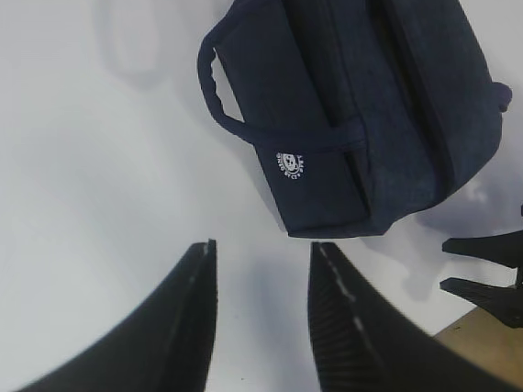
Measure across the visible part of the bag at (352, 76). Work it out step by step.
Physical size ≈ 18.4 cm
Edge pixels: (241, 138), (464, 15)
Apparent size = sqrt((464 - 241)^2 + (138 - 15)^2) = 255 px
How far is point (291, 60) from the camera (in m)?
0.313
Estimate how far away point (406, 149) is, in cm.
29.3
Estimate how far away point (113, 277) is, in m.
0.386
